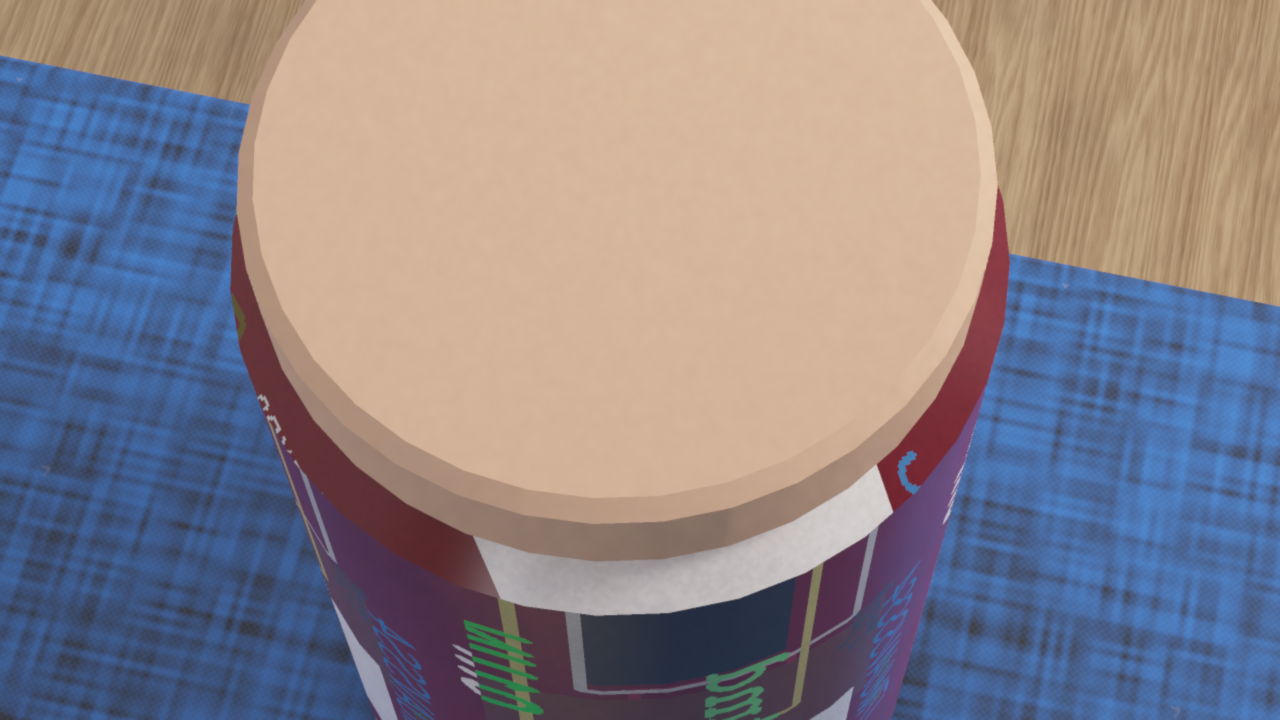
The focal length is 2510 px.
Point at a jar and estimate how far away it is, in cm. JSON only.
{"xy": [622, 343], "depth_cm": 25.8}
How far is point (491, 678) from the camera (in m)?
0.297
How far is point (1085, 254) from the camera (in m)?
1.331
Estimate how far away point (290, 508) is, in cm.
41.4
